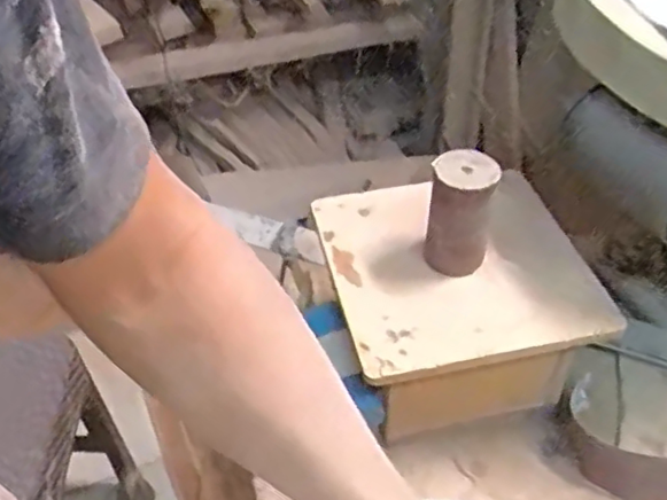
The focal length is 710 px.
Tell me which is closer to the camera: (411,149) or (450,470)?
(450,470)

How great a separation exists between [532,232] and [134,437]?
100.1 centimetres

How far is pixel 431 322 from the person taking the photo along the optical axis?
52.7 cm

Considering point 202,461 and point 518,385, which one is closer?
point 518,385

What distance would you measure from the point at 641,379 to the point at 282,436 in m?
0.455

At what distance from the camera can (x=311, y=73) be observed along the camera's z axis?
1618 mm

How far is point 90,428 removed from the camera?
3.920ft

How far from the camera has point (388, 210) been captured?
0.607 m

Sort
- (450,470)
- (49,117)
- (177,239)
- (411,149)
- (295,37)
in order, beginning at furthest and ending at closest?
(411,149) → (295,37) → (450,470) → (177,239) → (49,117)

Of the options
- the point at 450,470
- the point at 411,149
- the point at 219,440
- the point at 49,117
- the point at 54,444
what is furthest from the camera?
the point at 411,149

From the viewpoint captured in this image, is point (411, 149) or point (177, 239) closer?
point (177, 239)

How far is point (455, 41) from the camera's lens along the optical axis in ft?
4.553

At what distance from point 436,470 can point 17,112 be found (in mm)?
458

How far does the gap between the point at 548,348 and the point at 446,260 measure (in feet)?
0.328

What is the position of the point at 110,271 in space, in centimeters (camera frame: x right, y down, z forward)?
(-9.9, 0.9, 31.6)

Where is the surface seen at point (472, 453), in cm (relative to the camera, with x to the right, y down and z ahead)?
(11.6, 17.0, 59.7)

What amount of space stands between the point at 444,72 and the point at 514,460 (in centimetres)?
104.7

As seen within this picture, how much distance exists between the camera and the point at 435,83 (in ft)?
5.025

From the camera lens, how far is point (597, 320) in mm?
527

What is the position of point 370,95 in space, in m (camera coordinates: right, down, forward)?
(0.088, -0.368, 1.703)

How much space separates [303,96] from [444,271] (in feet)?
3.799

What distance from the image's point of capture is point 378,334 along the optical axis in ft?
1.713

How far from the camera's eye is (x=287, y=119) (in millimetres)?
1665
